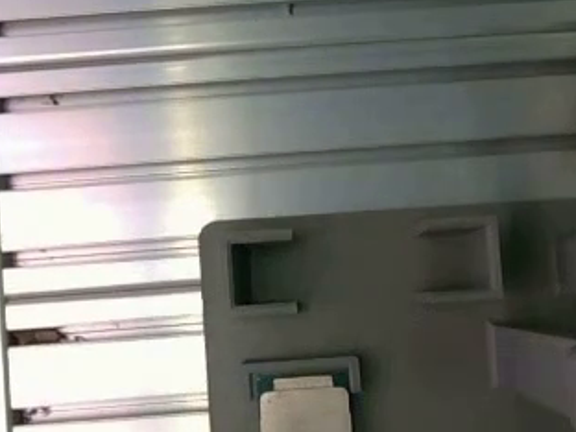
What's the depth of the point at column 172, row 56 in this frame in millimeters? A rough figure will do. 380 mm
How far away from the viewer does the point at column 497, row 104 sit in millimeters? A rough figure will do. 374 mm
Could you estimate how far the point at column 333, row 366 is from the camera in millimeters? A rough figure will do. 347 mm
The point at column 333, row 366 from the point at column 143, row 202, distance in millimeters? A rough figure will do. 126 mm
